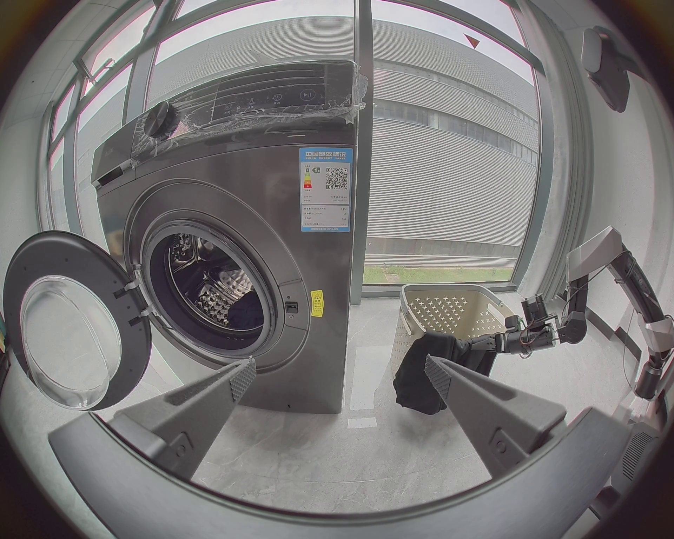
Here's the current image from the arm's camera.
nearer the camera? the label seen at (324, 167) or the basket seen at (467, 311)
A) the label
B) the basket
A)
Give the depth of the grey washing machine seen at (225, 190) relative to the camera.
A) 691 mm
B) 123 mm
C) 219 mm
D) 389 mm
C)
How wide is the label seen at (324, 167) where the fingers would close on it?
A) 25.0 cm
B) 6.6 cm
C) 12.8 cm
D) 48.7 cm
B)
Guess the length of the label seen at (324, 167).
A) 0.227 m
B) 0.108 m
B)
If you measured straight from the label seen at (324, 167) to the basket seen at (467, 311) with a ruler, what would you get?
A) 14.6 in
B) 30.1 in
B)
